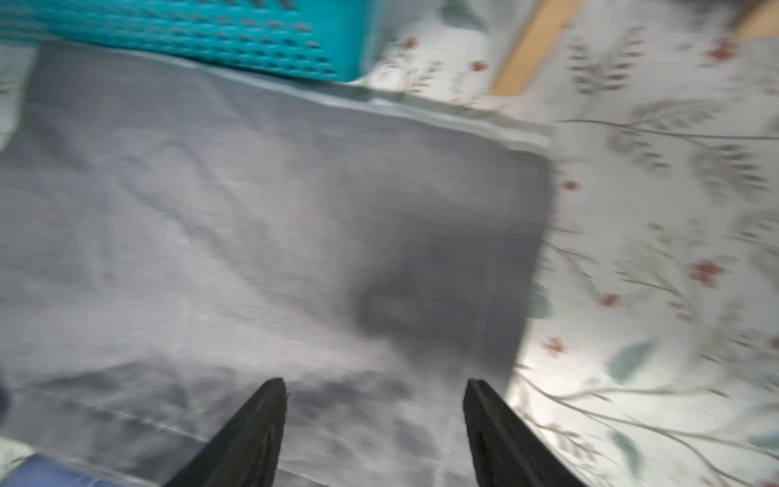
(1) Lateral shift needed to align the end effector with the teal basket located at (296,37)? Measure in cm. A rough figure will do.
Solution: left: 4 cm
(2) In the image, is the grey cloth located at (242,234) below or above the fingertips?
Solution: above
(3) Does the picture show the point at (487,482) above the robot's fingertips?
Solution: no
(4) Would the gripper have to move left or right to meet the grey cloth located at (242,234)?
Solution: left
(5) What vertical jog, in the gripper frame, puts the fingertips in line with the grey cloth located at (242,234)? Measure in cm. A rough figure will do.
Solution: up: 2 cm
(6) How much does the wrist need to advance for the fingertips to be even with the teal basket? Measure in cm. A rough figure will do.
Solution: 9 cm
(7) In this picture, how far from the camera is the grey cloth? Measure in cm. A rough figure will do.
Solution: 16 cm
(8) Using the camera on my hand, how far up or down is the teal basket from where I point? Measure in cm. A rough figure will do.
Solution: up: 11 cm
